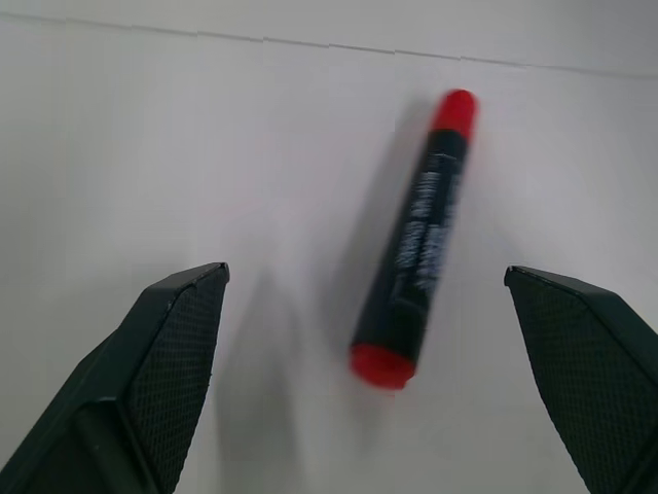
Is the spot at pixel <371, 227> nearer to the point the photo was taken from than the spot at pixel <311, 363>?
no
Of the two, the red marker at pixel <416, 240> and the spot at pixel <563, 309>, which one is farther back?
the red marker at pixel <416, 240>
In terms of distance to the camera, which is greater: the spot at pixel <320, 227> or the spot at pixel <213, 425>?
the spot at pixel <320, 227>
